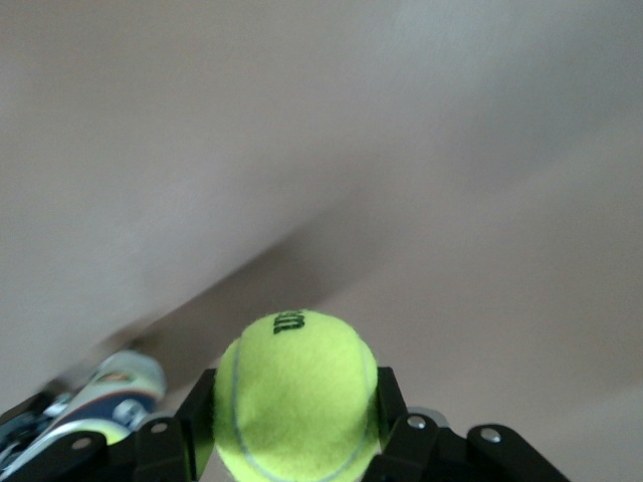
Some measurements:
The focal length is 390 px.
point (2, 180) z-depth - 37.8 cm
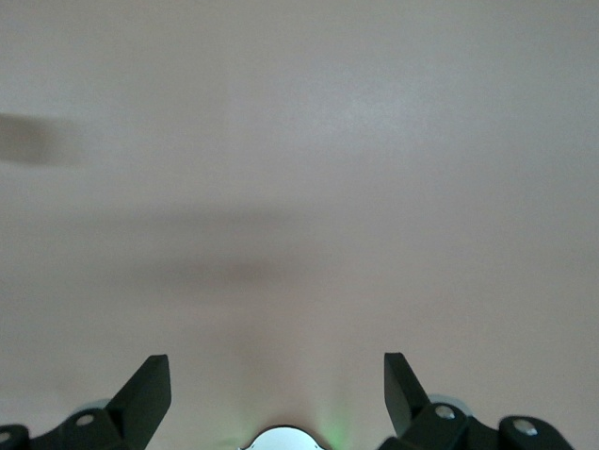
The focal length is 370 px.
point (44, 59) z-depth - 59.2 cm
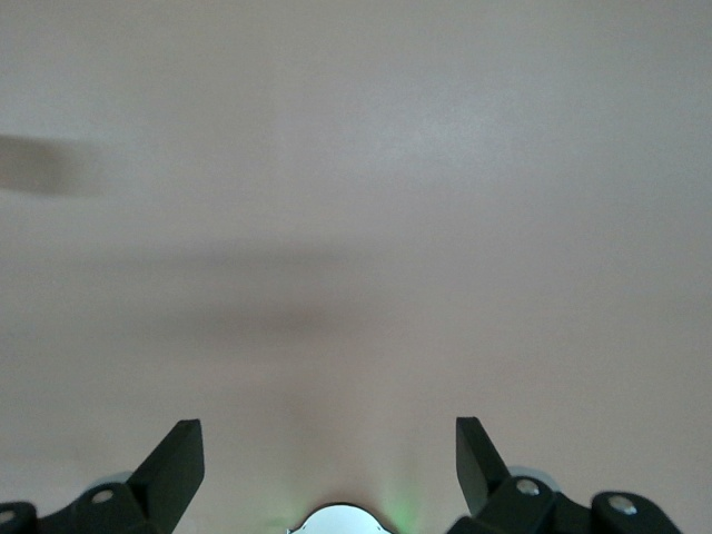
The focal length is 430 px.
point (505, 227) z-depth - 62.1 cm
